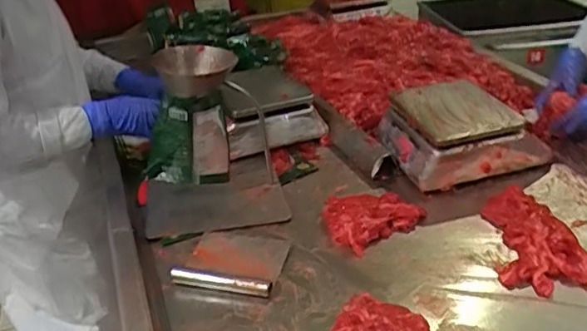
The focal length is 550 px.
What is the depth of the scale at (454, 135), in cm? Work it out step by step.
Endpoints: (377, 127), (553, 156)
Real span ≈ 35.8 cm
Span in pixels = √((553 − 377)² + (156 − 127)²) = 178 px
Depth = focal length × real span / span in pixels = 550 × 35.8 / 178 = 110.6 cm
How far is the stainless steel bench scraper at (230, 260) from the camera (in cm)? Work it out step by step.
Endpoints: (172, 267), (274, 283)
Real span ≈ 16.2 cm
Span in pixels = √((274 − 172)² + (283 − 267)²) = 103 px
Depth = focal length × real span / span in pixels = 550 × 16.2 / 103 = 86.5 cm
